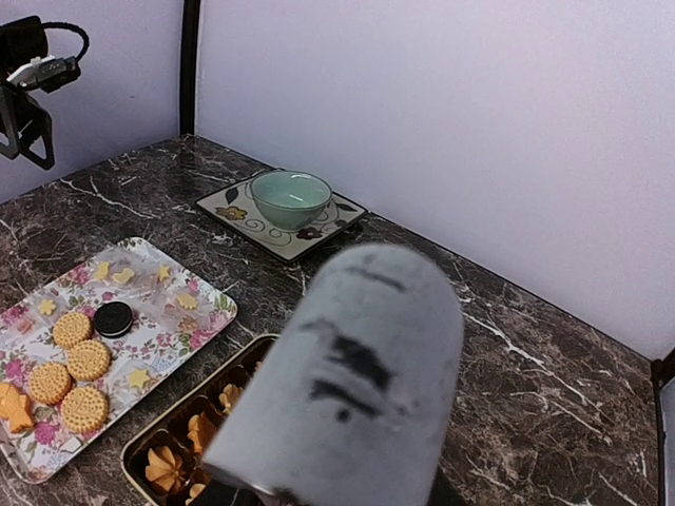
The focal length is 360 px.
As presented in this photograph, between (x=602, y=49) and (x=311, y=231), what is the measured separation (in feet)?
1.695

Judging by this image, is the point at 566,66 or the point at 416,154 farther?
the point at 416,154

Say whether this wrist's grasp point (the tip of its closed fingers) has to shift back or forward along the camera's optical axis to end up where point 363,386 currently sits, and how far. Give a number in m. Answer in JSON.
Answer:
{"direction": "back", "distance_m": 0.022}

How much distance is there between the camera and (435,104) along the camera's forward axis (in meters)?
0.526

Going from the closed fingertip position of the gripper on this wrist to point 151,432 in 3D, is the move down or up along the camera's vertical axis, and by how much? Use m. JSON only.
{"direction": "down", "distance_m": 0.081}

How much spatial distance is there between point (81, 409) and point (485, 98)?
0.635 m

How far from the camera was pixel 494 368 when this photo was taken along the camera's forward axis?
395 mm

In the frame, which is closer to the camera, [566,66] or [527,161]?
[566,66]

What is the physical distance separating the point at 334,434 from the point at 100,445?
11.89 inches

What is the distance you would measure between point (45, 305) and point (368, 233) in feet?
1.583

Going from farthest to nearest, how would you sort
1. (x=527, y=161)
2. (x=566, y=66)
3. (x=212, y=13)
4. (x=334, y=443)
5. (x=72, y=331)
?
(x=212, y=13) → (x=527, y=161) → (x=566, y=66) → (x=72, y=331) → (x=334, y=443)

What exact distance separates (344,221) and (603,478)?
1.695 ft

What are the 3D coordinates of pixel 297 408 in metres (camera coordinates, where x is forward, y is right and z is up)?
(0.069, -0.006, -0.031)

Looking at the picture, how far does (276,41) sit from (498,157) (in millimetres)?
470

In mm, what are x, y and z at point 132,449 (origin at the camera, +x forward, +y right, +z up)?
(210, -142, -143)

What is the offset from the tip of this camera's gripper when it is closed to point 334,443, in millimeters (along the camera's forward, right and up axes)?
(-30, 1, 15)

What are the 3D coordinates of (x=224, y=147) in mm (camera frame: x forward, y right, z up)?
(832, -253, 261)

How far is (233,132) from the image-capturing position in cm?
79.4

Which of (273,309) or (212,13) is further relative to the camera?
(212,13)

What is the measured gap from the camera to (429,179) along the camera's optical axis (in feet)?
1.927

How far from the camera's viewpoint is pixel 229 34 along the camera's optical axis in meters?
0.677

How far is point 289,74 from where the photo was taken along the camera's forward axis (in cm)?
64.7

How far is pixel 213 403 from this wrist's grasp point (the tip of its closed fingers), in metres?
0.212

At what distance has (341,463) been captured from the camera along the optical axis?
6.1 cm

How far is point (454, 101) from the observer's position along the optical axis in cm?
50.6

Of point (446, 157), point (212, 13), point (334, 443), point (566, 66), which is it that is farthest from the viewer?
point (212, 13)

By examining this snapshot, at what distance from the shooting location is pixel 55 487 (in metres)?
0.199
